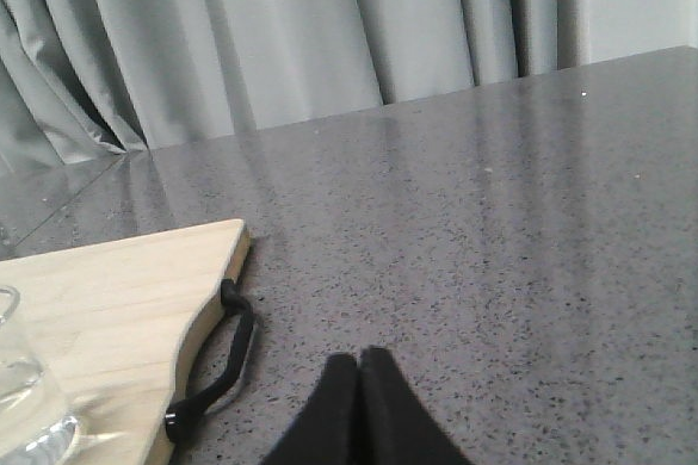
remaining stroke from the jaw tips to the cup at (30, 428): 74 mm
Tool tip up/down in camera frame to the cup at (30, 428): down
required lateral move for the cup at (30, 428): left
